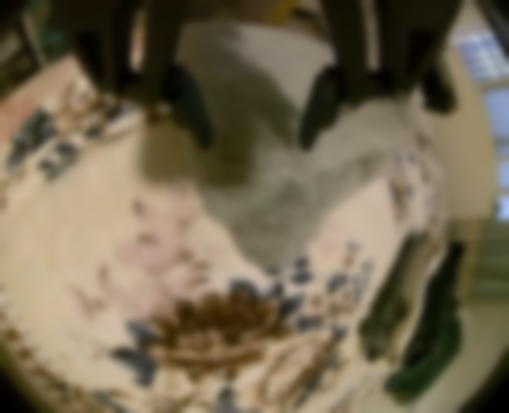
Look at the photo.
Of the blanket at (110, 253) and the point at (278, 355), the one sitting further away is the point at (278, 355).
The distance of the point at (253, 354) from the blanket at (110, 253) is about 182 mm.
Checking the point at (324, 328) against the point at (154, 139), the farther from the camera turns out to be the point at (324, 328).
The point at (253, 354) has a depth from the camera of 170 mm.
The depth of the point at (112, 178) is 128 mm.
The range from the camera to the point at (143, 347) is 119 mm.
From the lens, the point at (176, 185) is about 154 mm away.
